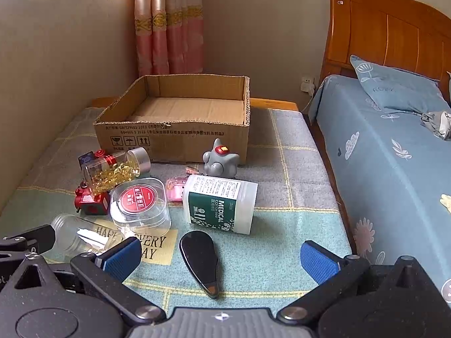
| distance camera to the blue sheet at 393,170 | 60.8 cm |
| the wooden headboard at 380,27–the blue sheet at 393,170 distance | 100.8 cm |
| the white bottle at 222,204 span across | 8.1 cm |
